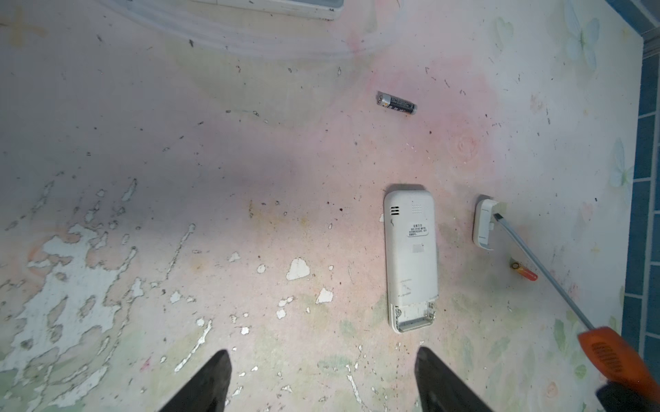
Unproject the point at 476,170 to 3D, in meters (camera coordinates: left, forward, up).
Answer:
(-0.191, 0.282, 0.062)

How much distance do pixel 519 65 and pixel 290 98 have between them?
0.325 meters

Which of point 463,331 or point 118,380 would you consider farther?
point 463,331

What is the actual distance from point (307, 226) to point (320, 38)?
0.526ft

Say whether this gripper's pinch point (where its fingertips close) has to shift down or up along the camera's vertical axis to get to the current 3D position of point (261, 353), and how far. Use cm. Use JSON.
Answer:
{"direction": "down", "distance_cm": 5.0}

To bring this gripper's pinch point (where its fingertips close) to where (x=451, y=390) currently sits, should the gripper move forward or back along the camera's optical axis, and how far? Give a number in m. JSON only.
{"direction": "back", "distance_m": 0.025}

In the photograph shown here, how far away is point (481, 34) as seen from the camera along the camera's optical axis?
0.282m

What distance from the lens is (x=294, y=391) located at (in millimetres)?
205

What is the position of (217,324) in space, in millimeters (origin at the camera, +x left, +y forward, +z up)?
(82, 183, -73)

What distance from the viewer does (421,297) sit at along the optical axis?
23.4cm

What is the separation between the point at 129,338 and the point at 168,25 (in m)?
0.213

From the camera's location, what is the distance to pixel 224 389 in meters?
0.086

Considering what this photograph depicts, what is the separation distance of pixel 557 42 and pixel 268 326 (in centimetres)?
52.5

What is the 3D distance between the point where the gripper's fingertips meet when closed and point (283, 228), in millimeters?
121

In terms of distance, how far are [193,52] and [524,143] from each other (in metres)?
0.399

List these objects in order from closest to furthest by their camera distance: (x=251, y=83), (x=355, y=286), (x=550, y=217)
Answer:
(x=251, y=83), (x=355, y=286), (x=550, y=217)

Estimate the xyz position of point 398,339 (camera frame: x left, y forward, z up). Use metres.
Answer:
(-0.082, 0.245, -0.114)

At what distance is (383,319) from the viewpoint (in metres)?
0.238

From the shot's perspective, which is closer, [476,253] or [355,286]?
[355,286]

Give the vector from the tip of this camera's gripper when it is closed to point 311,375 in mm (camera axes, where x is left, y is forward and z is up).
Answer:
(8, 117, -77)

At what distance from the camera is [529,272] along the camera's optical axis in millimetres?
309

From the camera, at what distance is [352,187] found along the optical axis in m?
0.223

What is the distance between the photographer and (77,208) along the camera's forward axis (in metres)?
0.153

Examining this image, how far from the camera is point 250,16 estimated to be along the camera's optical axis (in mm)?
188

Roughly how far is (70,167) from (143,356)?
0.130 metres

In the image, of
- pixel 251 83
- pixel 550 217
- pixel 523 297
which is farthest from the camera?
pixel 550 217

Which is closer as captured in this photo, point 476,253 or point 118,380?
point 118,380
